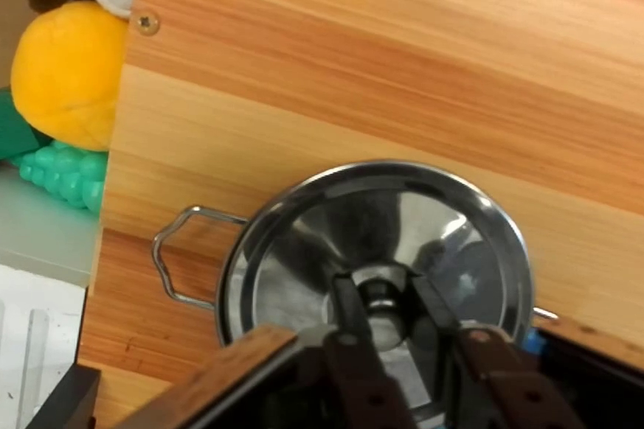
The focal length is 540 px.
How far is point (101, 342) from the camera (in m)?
0.227
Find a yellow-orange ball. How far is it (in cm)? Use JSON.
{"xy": [69, 53], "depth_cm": 21.9}
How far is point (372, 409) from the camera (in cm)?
9.4
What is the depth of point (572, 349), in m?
0.119
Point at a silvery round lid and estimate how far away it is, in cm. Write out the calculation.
Position in the image: (383, 219)
Edge pixels: (233, 252), (525, 250)
Size in pixels = √((525 - 233)² + (252 - 250)²) = 292 px
Physical size ≈ 9.5 cm
Depth = focal length × physical size / size in pixels = 540 × 9.5 / 292 = 17.6 cm
